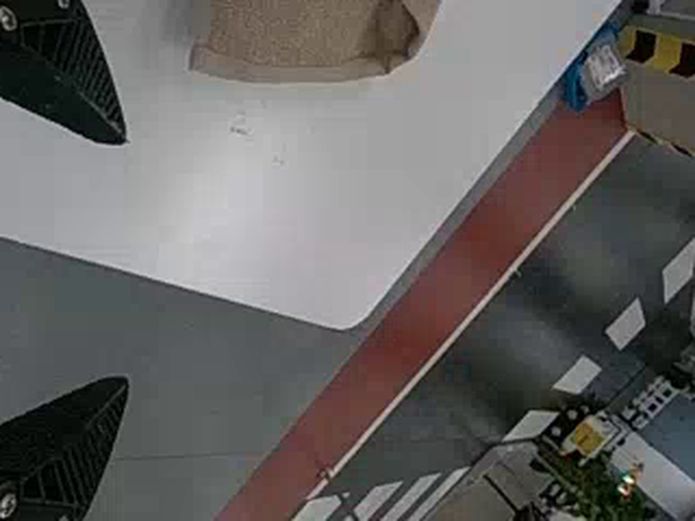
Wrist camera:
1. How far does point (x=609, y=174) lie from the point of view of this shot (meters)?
3.031m
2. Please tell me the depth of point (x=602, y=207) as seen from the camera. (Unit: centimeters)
331.9cm
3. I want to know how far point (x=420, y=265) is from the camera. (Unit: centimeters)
227.5cm
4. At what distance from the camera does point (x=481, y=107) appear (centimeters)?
50.2cm
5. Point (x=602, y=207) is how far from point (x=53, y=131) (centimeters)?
360.3cm
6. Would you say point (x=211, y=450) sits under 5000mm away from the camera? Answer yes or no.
yes
